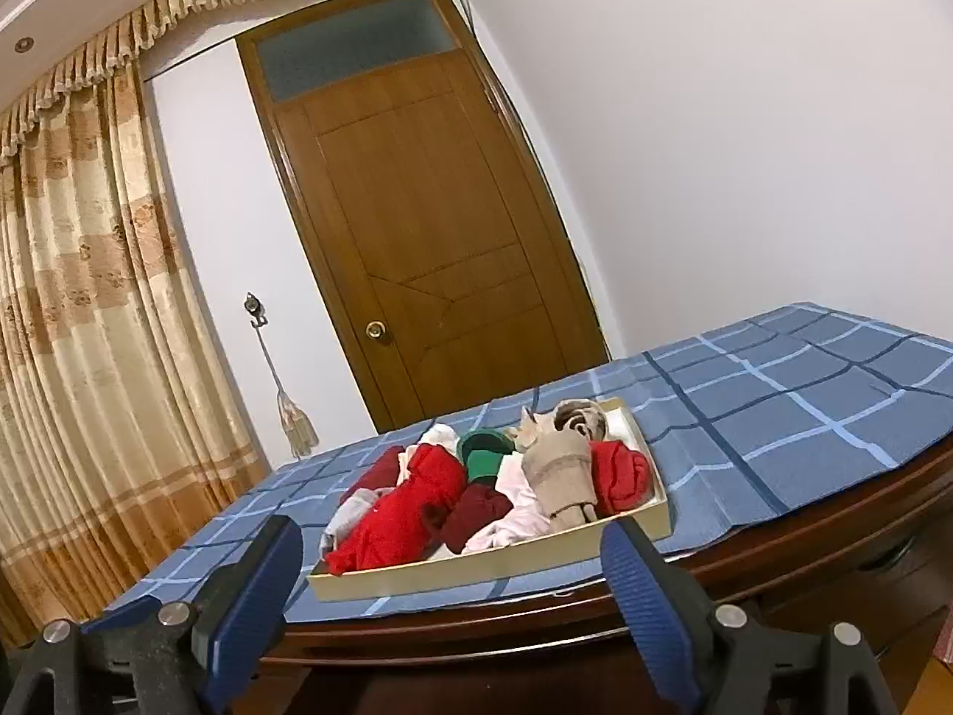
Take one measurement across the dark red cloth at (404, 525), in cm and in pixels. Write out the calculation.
Actual size ≈ 5.8 cm
Opposite edges: (377, 502), (427, 544)
Apparent size = sqrt((427 - 377)^2 + (544 - 502)^2) = 65 px
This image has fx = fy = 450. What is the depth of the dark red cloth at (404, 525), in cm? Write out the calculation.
Depth = focal length * actual size / apparent size = 450 * 5.8 / 65 = 40.2 cm
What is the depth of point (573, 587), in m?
0.279
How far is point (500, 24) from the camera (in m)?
1.266
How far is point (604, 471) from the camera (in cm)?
34.0
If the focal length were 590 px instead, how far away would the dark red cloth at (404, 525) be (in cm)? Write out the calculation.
Depth = focal length * actual size / apparent size = 590 * 5.8 / 65 = 52.6 cm
